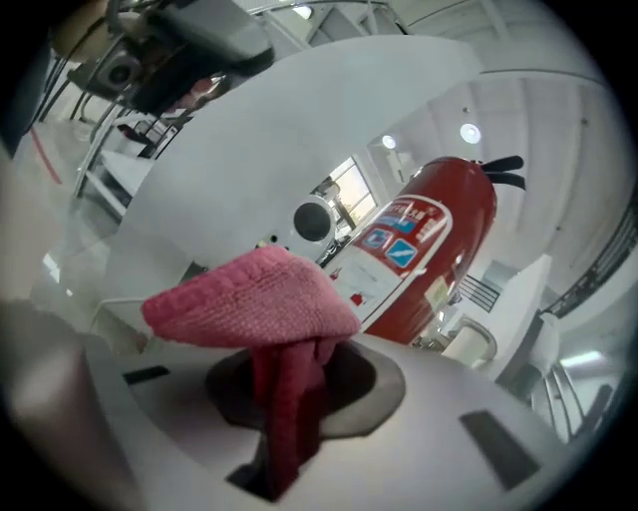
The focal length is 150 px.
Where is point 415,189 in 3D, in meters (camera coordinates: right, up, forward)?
(0.111, 0.073, 0.143)

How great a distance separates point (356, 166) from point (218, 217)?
6028mm

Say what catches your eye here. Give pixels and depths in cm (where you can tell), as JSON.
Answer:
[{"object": "cloth", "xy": [249, 298]}, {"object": "extinguisher", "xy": [428, 250], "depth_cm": 10.4}]

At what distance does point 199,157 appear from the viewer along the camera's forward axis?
19.8cm

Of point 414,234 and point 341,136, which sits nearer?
point 414,234

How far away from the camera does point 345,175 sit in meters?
5.042

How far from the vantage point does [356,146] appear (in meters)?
0.285

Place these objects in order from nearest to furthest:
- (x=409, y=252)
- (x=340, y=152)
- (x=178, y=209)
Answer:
(x=409, y=252) < (x=178, y=209) < (x=340, y=152)

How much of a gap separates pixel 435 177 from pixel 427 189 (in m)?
0.025

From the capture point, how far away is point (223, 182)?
23.2 centimetres

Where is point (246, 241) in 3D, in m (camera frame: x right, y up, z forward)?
(-0.139, 0.026, 0.287)

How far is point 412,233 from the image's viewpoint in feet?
0.370

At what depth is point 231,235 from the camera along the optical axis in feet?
0.894

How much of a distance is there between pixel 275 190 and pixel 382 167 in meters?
6.465

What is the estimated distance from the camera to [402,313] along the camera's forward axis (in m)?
0.112

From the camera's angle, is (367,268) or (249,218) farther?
(249,218)

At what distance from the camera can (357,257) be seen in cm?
13.3

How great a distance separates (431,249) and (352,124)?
0.318 metres
